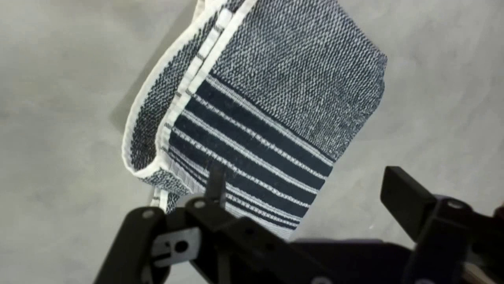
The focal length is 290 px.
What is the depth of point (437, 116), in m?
0.417
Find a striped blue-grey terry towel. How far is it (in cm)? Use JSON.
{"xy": [258, 99], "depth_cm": 25.6}
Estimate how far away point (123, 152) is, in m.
0.234
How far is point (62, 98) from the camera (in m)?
0.240
